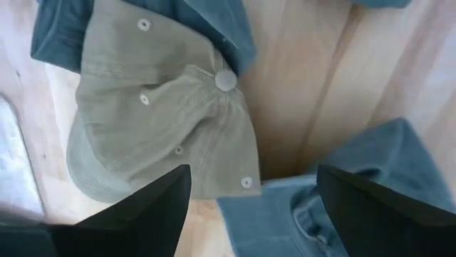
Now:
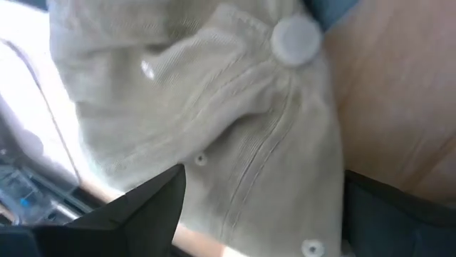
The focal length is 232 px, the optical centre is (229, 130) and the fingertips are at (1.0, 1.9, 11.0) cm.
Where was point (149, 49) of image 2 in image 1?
[145, 87]
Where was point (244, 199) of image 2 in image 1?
[209, 163]
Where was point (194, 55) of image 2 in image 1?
[175, 89]
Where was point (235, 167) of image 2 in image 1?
[201, 148]
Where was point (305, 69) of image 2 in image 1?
[232, 93]
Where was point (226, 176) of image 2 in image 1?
[197, 154]
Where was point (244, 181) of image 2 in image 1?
[208, 154]
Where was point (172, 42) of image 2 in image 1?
[161, 83]
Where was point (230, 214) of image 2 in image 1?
[202, 172]
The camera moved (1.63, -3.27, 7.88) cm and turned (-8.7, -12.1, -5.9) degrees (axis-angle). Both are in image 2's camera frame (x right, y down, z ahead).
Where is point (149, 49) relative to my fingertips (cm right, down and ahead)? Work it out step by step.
In image 1: (145, 87)
Lens distortion: small
Without the rotation = (145, 87) rotated by (8.7, 12.1, 5.9) degrees = (201, 46)
Shift in x = 201 - 149 = 52 px
Pixels from centre = 201 - 229 = -28 px
Depth = (focal length * move right - pixels from centre * move ahead) / shift = (232 * 1.63 - (-28) * 7.88) / 52 = (378.16 - (-220.64)) / 52 = 598.8 / 52 = 11.5 cm
Right of the camera = (x - centre x) * depth / focal length = (149 - 229) * 11.5 / 232 = -4.0 cm
Down from the camera = (y - centre y) * depth / focal length = (49 - 130) * 11.5 / 232 = -4.0 cm
Offset = (right, down, depth) - fingertips = (-4.0, -4.0, 11.5) - (1.0, 1.9, 11.0) = (-5.0, -5.9, 0.5) cm
If I closed now, would that point be between the fingertips? no
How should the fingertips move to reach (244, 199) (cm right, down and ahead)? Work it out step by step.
In image 1: (209, 163)
Lens distortion: small
Without the rotation = (209, 163) rotated by (8.7, 12.1, 5.9) degrees = (257, 128)
Shift in y = 128 - 199 = -71 px
Pixels from centre = 128 - 130 = -2 px
Depth = (focal length * move down - pixels from centre * move ahead) / shift = (232 * (-3.27) - (-2) * 7.88) / (-71) = (-758.64 - (-15.76)) / (-71) = -742.88 / (-71) = 10.5 cm
Right of the camera = (x - centre x) * depth / focal length = (244 - 229) * 10.5 / 232 = 0.7 cm
Down from the camera = (y - centre y) * depth / focal length = (199 - 130) * 10.5 / 232 = 3.1 cm
Offset = (right, down, depth) - fingertips = (0.7, 3.1, 10.5) - (1.0, 1.9, 11.0) = (-0.3, 1.2, -0.5) cm
If I closed now, would that point be between the fingertips? yes
